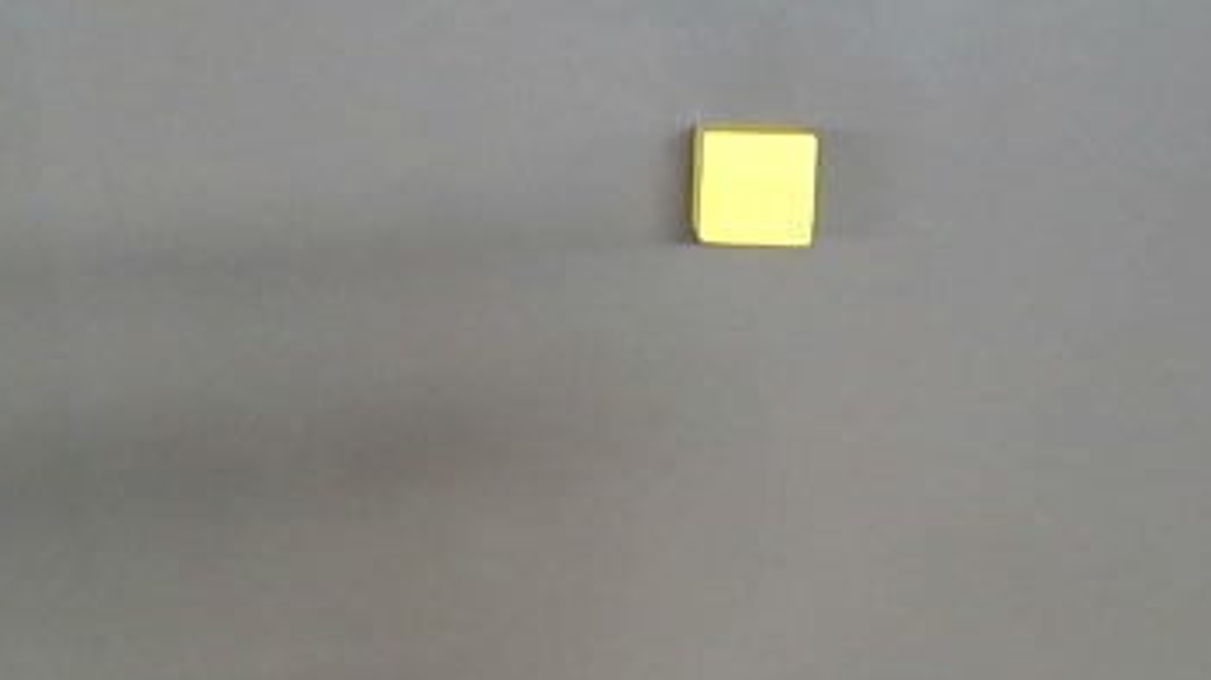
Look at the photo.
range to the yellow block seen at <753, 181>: 59 centimetres.
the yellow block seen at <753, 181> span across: 5 centimetres.
